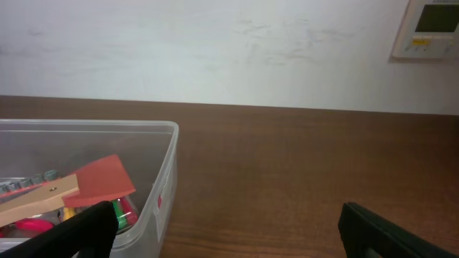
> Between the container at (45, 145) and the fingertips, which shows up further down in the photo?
The fingertips.
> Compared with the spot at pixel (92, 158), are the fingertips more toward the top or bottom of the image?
Bottom.
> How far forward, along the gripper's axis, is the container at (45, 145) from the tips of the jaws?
About 21.9 cm.
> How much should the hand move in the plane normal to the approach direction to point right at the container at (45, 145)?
Left: 26.5 cm and down: 9.0 cm.
